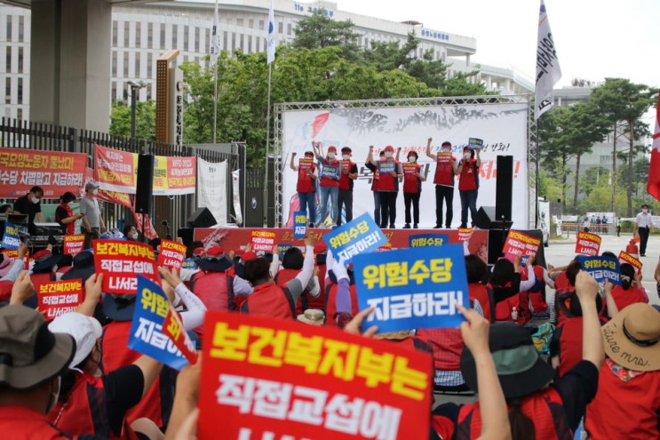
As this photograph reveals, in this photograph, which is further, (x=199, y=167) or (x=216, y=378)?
(x=199, y=167)

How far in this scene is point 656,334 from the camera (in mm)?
3908

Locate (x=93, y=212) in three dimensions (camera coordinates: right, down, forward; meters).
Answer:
(-4.18, -0.13, 14.47)

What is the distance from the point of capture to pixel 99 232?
47.3 feet

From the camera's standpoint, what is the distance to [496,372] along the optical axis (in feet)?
9.52

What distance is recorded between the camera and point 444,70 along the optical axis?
211 feet

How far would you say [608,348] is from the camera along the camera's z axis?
13.6ft

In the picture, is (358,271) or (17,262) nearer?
(358,271)

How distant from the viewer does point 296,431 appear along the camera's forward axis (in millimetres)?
1965

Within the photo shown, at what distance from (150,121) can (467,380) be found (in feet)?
189

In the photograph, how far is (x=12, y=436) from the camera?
7.64ft

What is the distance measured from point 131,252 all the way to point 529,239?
204 inches

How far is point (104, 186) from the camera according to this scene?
15.6 m

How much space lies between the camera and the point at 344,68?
4584cm

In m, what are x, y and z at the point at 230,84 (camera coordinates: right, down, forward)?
(-5.43, -7.42, 44.62)

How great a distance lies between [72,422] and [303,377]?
151 centimetres

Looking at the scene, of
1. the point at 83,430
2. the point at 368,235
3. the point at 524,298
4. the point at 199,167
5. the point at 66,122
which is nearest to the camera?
the point at 83,430

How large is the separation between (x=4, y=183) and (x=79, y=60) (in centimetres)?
1213

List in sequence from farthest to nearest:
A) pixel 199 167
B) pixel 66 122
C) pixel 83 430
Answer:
pixel 66 122, pixel 199 167, pixel 83 430

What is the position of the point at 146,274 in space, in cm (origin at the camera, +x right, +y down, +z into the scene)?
(-108, 32, 482)

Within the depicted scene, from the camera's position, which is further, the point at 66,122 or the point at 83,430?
the point at 66,122

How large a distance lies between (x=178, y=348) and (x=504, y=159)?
12.3 metres

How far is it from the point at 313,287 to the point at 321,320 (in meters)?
1.53
